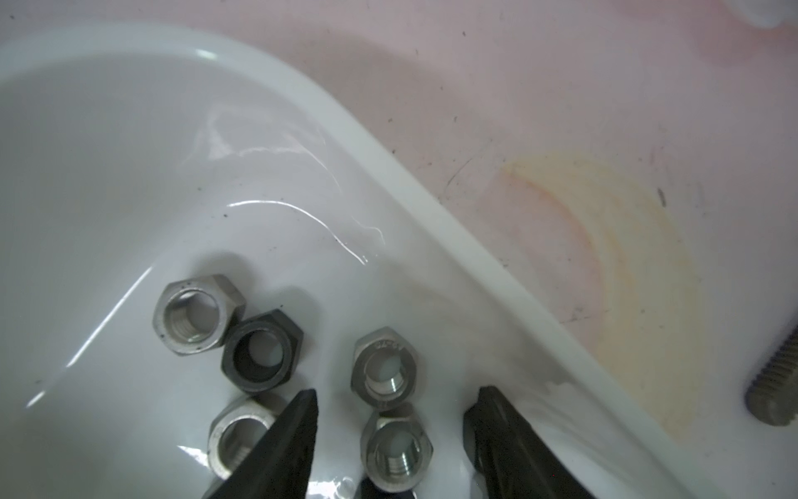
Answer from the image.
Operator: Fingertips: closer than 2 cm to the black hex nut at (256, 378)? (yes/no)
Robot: no
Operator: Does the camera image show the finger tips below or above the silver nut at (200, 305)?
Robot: The finger tips appear below the silver nut at (200, 305) in the camera image.
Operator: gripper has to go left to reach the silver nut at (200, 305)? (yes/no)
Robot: yes
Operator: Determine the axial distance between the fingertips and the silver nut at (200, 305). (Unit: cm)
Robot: Approx. 1.7 cm.
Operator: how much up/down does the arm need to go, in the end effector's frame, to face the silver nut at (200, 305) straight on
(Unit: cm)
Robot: The silver nut at (200, 305) is 2.6 cm up.
